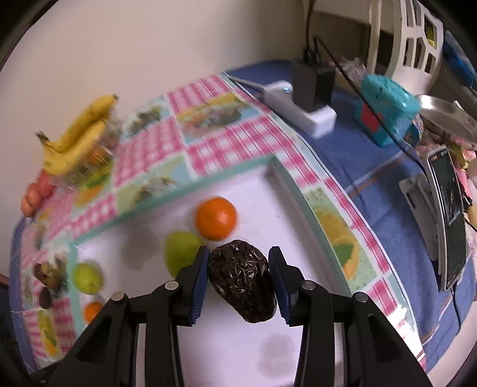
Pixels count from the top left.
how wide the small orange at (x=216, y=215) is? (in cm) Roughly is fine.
approximately 4 cm

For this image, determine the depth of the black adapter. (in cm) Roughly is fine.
approximately 16 cm

